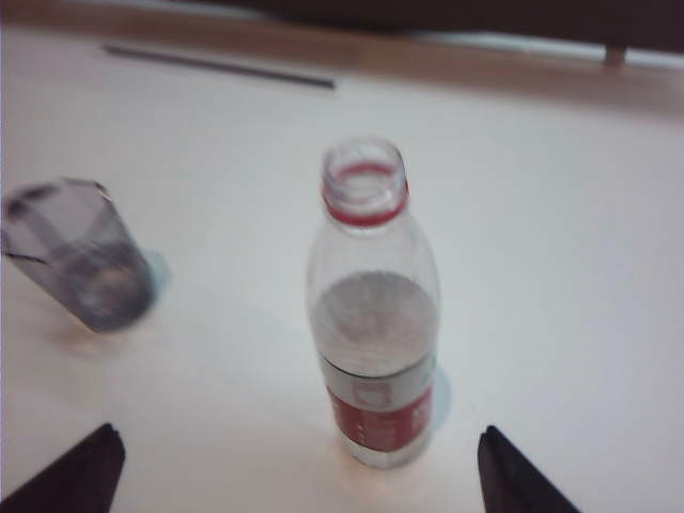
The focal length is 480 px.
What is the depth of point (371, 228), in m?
0.176
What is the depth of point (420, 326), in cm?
21.8
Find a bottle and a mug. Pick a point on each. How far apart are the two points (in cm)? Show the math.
Bottle: at (373, 321), depth ~ 20.4 cm
Mug: at (80, 258), depth ~ 34.6 cm
Offset across the image ~ 20.2 cm
Depth offset = 34.6 - 20.4 = 14.2 cm
Distance = sqrt(offset across the image**2 + depth offset**2) = sqrt(20.2**2 + 14.2**2) = 24.7 cm
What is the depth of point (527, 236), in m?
0.442
